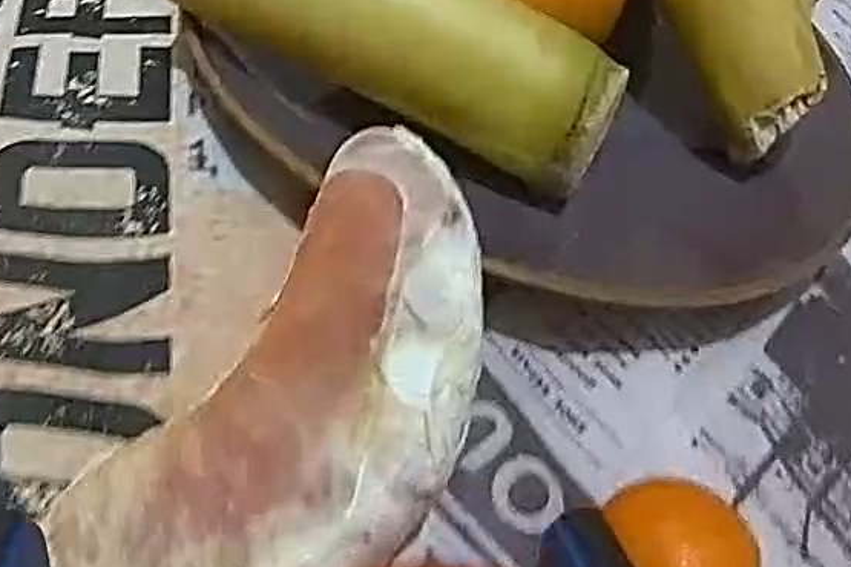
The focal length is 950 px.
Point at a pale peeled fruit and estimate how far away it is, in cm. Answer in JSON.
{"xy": [316, 455], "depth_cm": 15.3}
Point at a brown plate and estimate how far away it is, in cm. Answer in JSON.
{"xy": [658, 227], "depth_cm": 21.2}
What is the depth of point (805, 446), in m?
0.191
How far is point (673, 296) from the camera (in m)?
0.182
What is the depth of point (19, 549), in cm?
10.6
